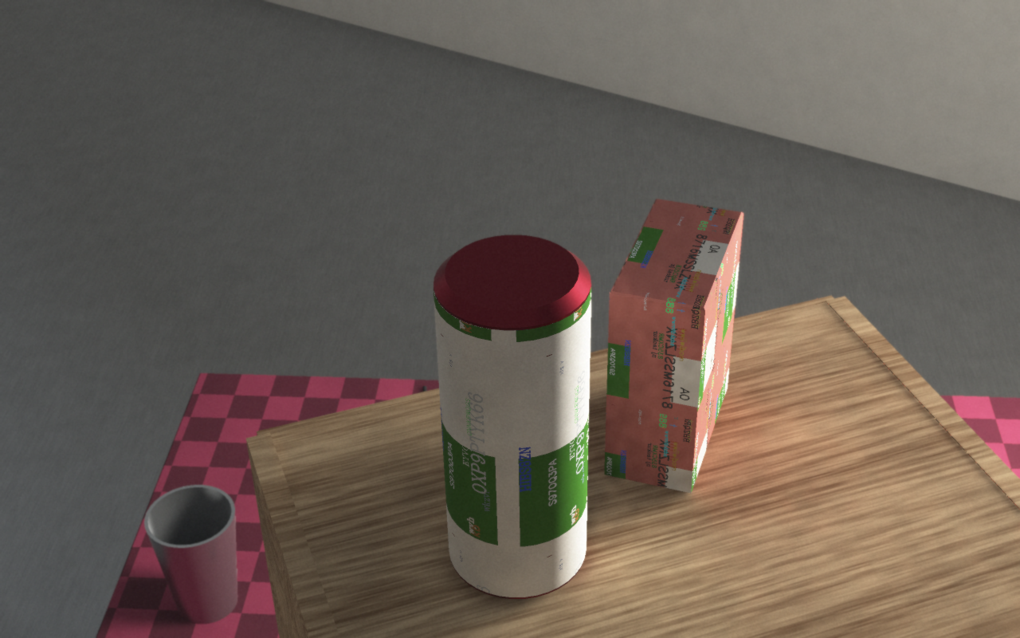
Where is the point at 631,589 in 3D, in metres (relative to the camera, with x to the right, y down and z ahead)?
(0.046, 0.103, 0.541)

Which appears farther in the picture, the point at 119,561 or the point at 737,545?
the point at 119,561

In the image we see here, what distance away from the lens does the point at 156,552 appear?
3.924 feet

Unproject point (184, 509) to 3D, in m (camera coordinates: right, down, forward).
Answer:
(-0.283, 0.165, 1.241)

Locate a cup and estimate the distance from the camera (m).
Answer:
(198, 565), 1.191 m

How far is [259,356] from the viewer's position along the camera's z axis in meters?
3.022

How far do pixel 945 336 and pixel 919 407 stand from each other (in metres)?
2.527

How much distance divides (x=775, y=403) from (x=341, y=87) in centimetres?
351.2

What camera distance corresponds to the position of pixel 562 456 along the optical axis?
49.8 centimetres

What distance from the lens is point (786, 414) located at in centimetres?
62.2

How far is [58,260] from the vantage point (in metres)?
3.333

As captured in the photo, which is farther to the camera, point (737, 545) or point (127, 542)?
point (127, 542)

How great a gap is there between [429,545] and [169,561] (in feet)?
2.254

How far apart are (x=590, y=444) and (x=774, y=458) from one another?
0.253ft

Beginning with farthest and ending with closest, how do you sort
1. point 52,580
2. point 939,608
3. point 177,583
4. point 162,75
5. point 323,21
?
point 323,21, point 162,75, point 52,580, point 177,583, point 939,608

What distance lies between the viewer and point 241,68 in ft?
13.544

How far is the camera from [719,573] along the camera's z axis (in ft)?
1.793

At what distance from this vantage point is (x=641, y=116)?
385.2 centimetres
